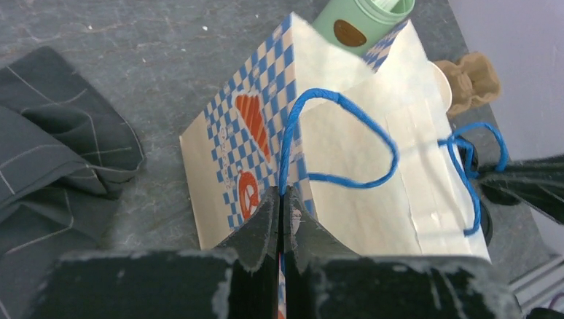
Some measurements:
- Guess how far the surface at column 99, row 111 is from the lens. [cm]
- 38.8 cm
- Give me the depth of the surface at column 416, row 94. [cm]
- 24.4 cm
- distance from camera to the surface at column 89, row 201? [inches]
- 12.0 in
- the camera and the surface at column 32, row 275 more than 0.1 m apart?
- Yes
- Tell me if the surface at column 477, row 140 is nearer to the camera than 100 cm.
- Yes
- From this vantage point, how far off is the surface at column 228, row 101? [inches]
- 10.0 in
